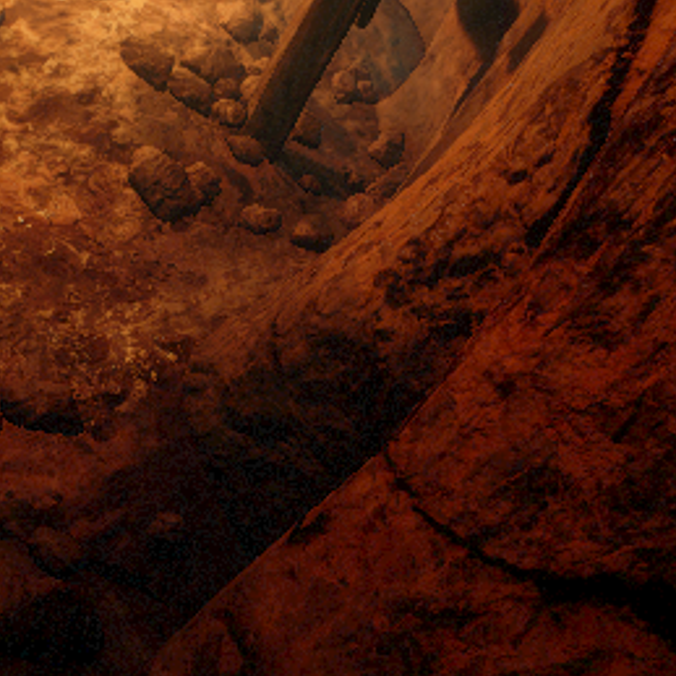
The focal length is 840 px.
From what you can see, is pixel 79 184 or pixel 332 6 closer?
pixel 79 184

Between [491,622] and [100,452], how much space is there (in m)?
1.78

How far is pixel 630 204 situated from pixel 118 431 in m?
1.90

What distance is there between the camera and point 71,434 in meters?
2.77

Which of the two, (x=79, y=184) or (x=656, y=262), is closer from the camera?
(x=656, y=262)

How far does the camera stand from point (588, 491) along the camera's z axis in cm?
140

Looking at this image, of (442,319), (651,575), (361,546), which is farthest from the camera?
(442,319)

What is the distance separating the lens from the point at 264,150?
457 cm

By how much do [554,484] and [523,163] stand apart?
105 cm

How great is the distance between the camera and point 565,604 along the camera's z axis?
52.3 inches

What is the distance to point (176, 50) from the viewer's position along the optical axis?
191 inches

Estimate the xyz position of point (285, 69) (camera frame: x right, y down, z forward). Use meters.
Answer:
(-0.30, -1.33, 4.37)

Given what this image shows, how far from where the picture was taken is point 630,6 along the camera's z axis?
84.2 inches

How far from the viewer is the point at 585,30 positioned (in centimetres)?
251

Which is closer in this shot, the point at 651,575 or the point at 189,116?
the point at 651,575

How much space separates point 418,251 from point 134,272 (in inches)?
66.4

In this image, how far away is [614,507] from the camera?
135cm

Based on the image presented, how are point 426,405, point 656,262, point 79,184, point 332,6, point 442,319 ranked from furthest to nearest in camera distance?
point 332,6
point 79,184
point 442,319
point 426,405
point 656,262

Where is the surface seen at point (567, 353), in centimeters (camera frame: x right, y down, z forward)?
(36, 4, 152)

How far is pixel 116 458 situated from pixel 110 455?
21 mm

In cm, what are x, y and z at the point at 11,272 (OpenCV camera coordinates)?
(-134, -27, 326)

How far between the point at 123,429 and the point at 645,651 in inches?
81.0

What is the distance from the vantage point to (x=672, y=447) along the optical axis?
1.32 metres
